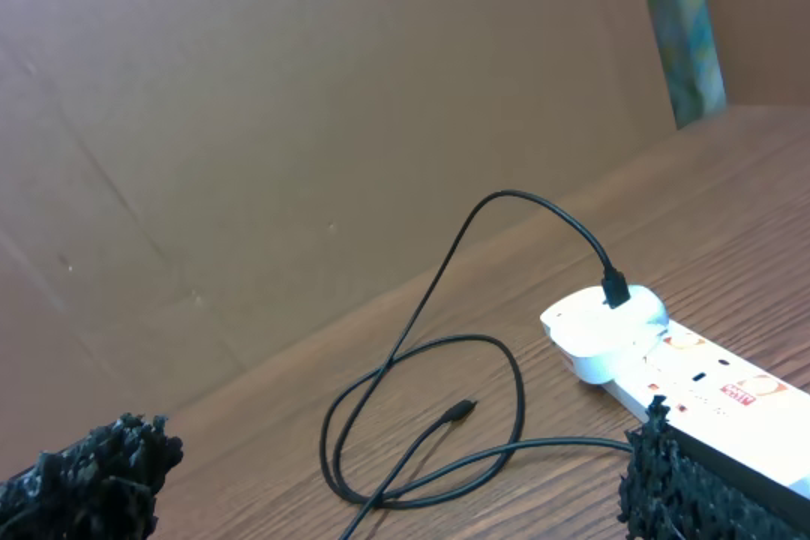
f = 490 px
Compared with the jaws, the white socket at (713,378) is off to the right.
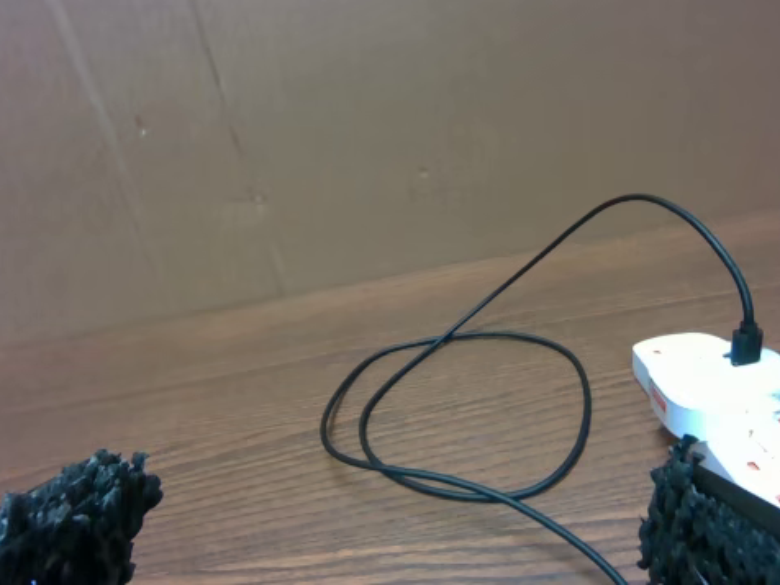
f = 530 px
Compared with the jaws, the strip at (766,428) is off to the right.
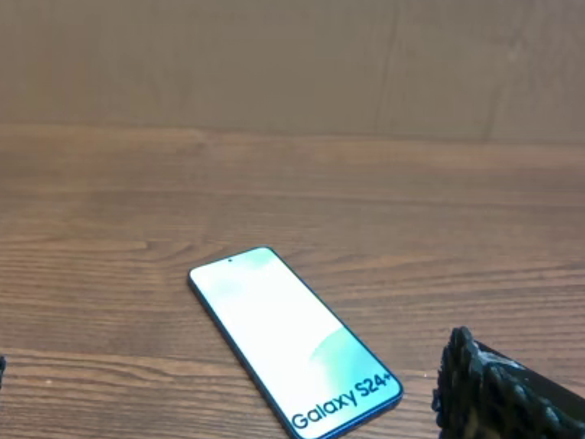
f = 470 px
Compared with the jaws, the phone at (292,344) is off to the right.
